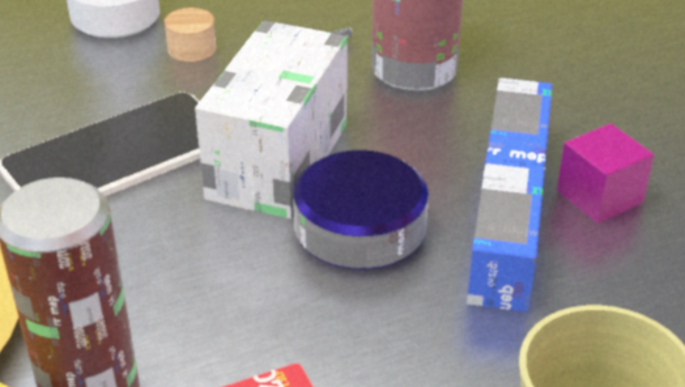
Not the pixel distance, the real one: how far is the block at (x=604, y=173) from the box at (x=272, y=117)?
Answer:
Best guess: 0.212 meters.
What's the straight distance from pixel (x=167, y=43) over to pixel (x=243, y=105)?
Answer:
0.203 meters or so.
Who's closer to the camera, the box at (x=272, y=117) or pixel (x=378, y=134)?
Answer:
The box at (x=272, y=117), it seems.
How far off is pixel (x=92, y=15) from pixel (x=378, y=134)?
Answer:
About 0.254 meters apart.
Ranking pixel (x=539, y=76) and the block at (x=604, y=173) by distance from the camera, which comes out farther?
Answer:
Pixel (x=539, y=76) is deeper.
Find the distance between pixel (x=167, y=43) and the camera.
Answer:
Pixel (x=167, y=43) sits about 0.893 meters away.
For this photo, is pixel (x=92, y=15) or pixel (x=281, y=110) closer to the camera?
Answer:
Pixel (x=281, y=110) is nearer the lens.
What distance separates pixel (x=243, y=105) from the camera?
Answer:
About 0.713 meters from the camera.
